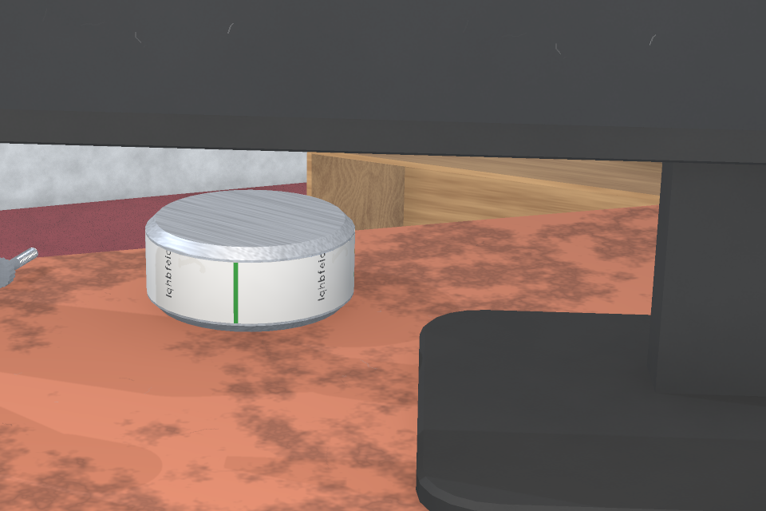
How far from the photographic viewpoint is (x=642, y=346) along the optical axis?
639 millimetres

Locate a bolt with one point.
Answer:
[13, 265]

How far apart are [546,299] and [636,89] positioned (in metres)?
0.176

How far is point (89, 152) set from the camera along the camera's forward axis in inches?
153.58

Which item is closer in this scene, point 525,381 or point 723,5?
point 723,5

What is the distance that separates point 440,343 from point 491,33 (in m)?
0.137

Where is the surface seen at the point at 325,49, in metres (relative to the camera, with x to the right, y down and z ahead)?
(-0.019, -0.066, 0.552)

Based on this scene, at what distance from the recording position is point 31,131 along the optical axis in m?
0.564

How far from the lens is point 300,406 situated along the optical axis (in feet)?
1.984

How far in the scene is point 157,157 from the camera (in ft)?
13.013

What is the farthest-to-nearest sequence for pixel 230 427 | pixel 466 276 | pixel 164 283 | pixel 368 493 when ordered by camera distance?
pixel 466 276, pixel 164 283, pixel 230 427, pixel 368 493

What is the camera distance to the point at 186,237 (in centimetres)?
67.0

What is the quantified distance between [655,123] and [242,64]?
5.32 inches

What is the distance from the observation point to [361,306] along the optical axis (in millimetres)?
702

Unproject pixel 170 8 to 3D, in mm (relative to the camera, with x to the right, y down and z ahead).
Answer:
(-68, -79, 549)

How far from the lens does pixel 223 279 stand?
0.661 meters

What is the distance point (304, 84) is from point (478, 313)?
0.151m

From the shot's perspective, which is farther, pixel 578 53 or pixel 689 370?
pixel 689 370
